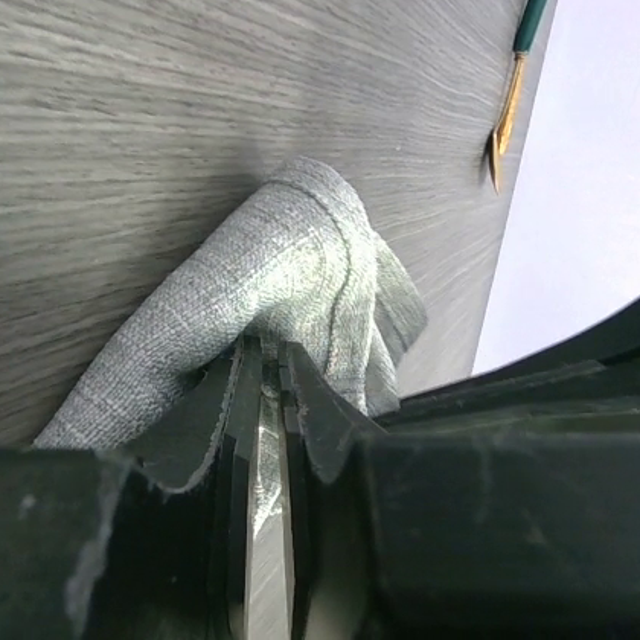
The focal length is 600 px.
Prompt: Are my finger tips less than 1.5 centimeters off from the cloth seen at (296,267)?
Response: No.

